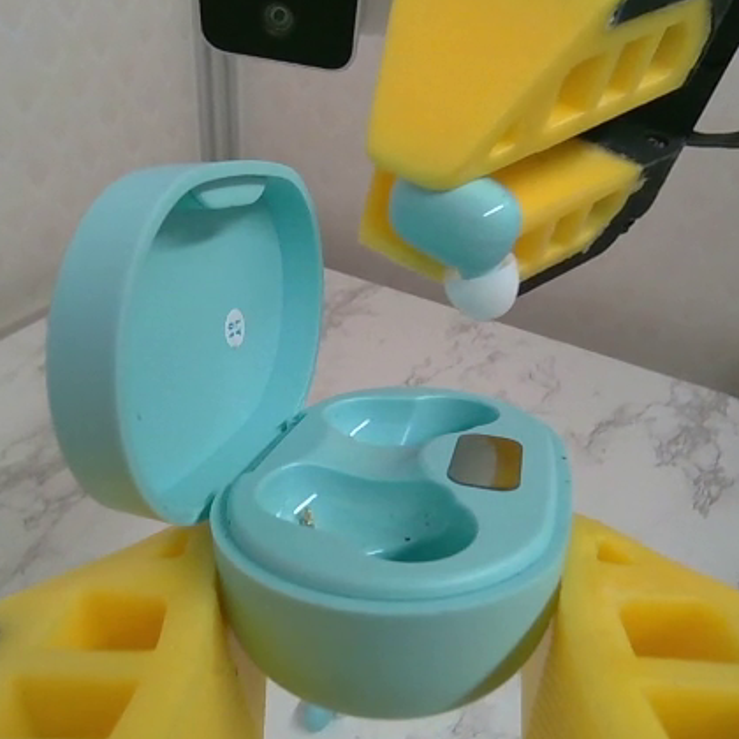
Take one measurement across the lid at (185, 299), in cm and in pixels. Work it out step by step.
True span ≈ 4.0 cm
Opposite edges: (167, 521), (197, 165)
Span in the image = sqrt((197 - 167)^2 + (521 - 165)^2) = 357 px
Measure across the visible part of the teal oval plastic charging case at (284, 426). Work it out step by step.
True span ≈ 6.1 cm
Opposite edges: (81, 223), (520, 662)
Span in the image = sqrt((520 - 81)^2 + (662 - 223)^2) = 621 px
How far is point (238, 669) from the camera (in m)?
0.075
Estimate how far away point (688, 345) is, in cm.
73.3
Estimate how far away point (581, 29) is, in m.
0.092
